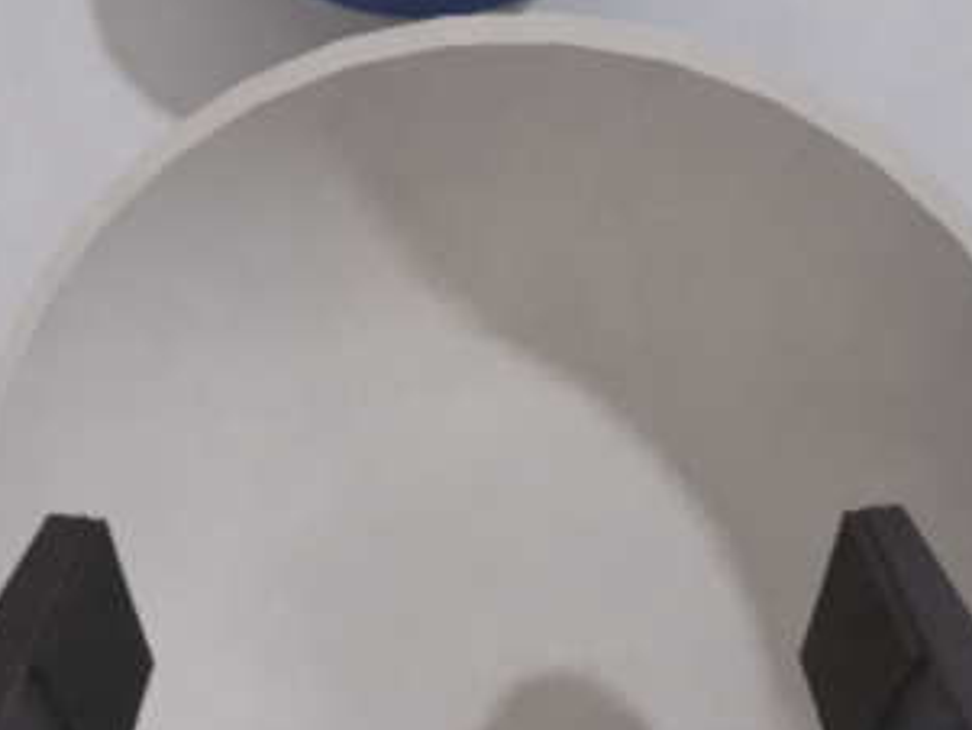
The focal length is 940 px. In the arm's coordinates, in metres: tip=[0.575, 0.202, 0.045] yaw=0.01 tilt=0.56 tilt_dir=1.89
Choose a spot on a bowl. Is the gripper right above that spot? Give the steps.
Bowl: pixel (527, 550)
Where the gripper would land: (523, 533)
Offset right in the image ≈ 0.001 m
Offset up in the image ≈ -0.002 m
Image right, in the arm's axes = (cos(yaw), sin(yaw)) = (cos(0.01), sin(0.01)) = (1.000, 0.010)
Image up, in the arm's axes = (-sin(yaw), cos(yaw)) = (-0.010, 1.000)
Move = offset right · image right + offset up · image up = 0.001 · (1.000, 0.010) + (-0.002) · (-0.010, 1.000) = (0.001, -0.002) m
New position = tip + move = (0.575, 0.202) + (0.001, -0.002) = (0.576, 0.200) m
Distance to move = √(0.001² + (-0.002)²) = 0.002 m
Lined up (within 0.02 m)? 0.002 < 0.02, so yes
